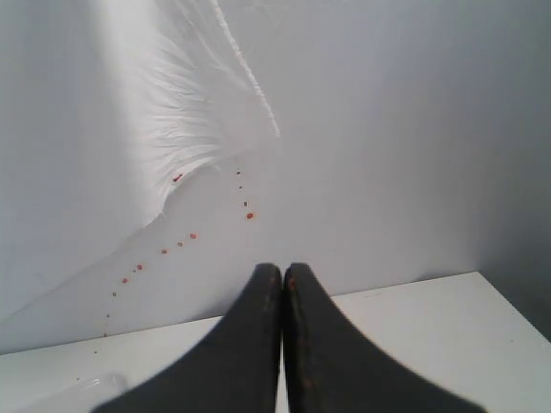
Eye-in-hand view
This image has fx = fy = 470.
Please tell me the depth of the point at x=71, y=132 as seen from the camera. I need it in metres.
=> 0.534
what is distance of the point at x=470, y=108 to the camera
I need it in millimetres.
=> 591
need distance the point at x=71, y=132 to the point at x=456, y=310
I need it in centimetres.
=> 51.5
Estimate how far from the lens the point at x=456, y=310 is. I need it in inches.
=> 23.8
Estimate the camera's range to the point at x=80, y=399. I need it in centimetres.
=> 55.1
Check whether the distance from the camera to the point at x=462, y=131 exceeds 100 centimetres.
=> no
